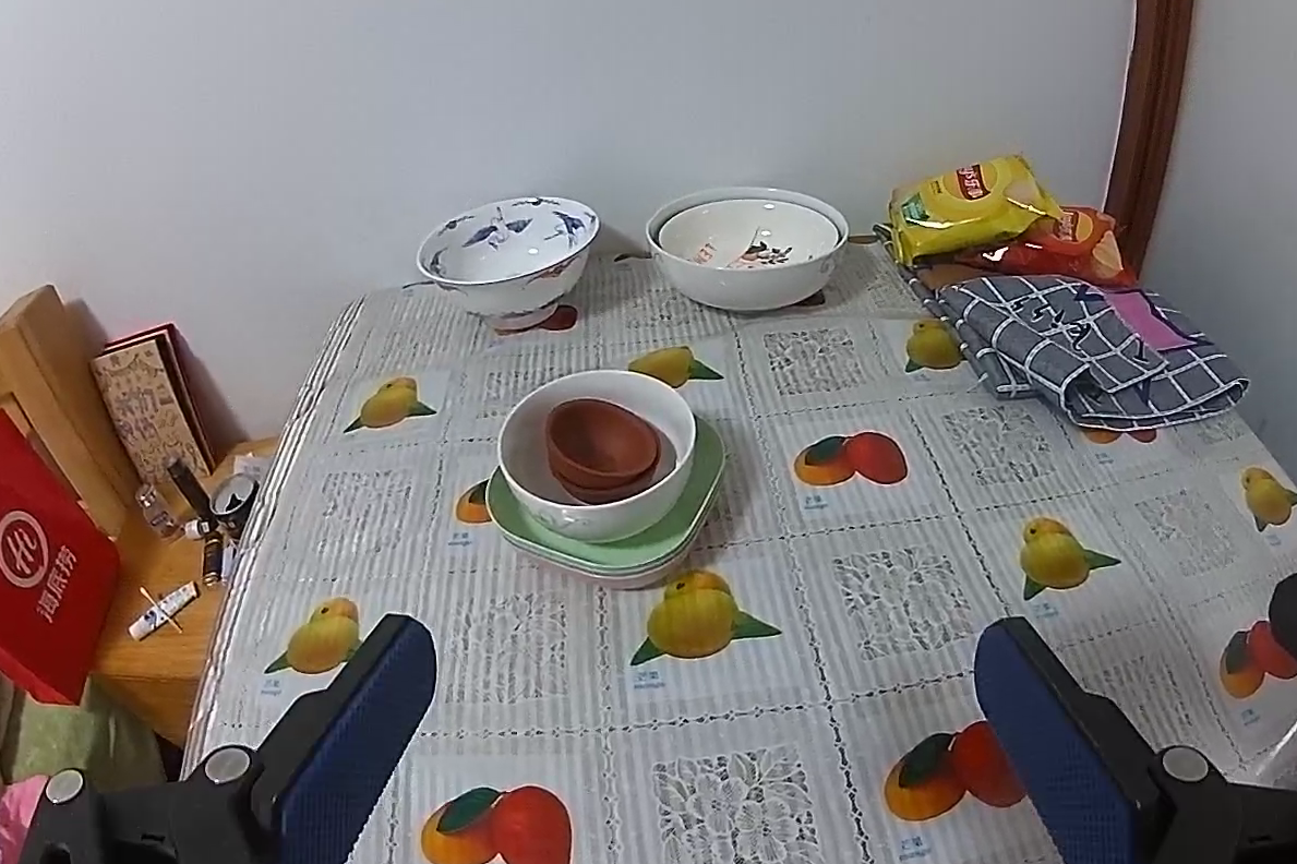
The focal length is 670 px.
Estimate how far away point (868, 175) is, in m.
0.72
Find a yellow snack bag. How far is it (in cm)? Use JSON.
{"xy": [979, 205], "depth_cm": 62.4}
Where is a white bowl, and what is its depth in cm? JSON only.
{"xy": [646, 397], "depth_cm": 44.2}
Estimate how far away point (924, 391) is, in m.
0.54
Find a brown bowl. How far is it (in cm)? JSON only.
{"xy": [603, 446], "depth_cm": 43.2}
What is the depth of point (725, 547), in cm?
43.1
